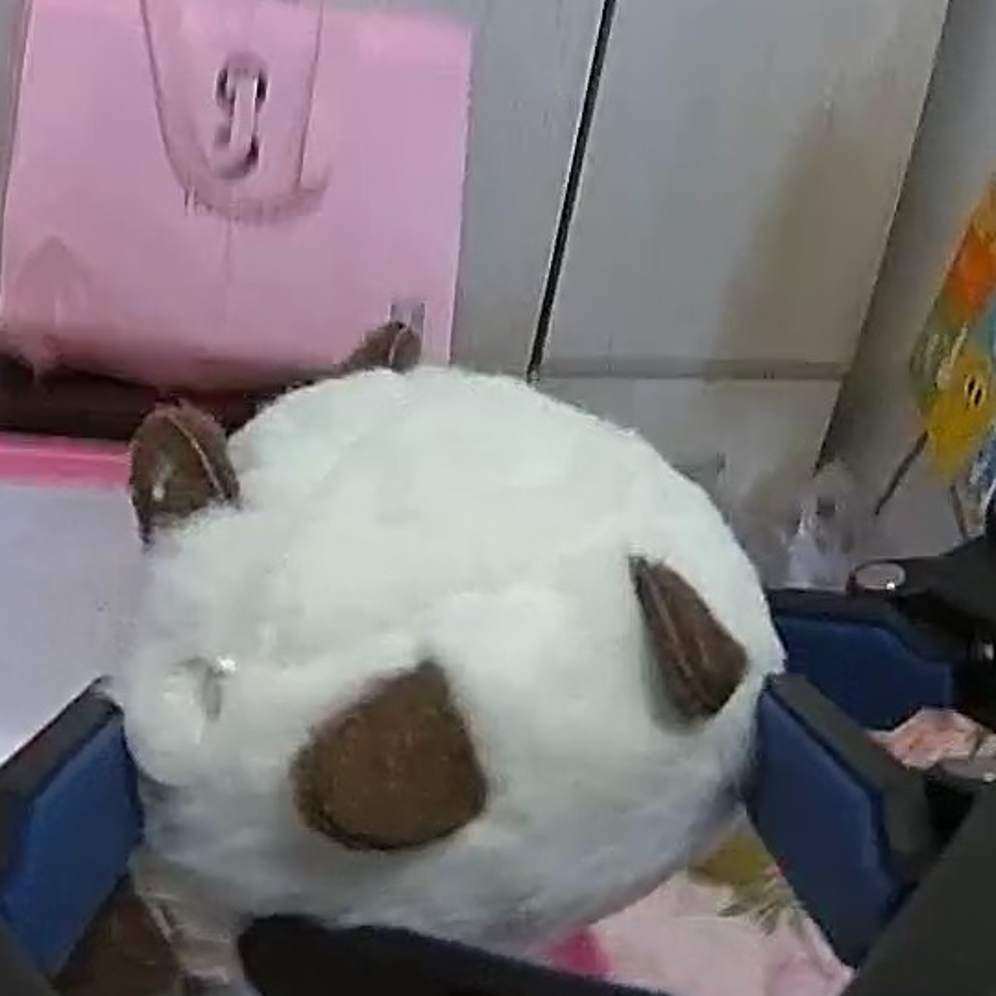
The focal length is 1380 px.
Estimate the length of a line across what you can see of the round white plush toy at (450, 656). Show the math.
Real size ≈ 7.0 cm
Edges: (119, 680), (776, 633)
Size in the image = √((776 - 119)² + (680 - 633)²) = 659 px
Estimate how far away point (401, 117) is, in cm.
95.6
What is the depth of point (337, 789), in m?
0.127
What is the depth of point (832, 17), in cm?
115.1
